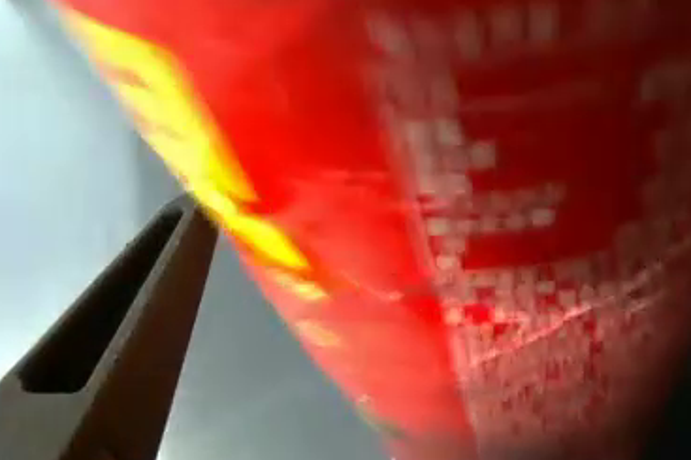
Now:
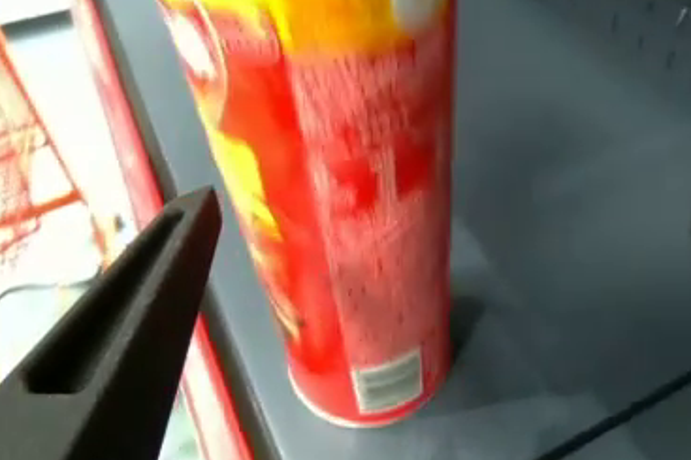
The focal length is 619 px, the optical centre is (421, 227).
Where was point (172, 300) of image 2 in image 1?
on the gripper
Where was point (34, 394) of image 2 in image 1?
on the gripper
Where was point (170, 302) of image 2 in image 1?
on the gripper
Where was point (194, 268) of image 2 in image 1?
on the gripper
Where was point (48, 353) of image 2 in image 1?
on the gripper
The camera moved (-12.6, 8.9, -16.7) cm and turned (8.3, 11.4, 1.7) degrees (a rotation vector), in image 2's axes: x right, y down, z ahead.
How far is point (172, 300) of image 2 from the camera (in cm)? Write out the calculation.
Same point in image 1: it moves with the camera, so can't triangulate
Depth by eye ≈ 9.6 cm
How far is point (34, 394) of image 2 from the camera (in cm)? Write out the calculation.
Same point in image 1: it moves with the camera, so can't triangulate
Depth by eye ≈ 7.4 cm
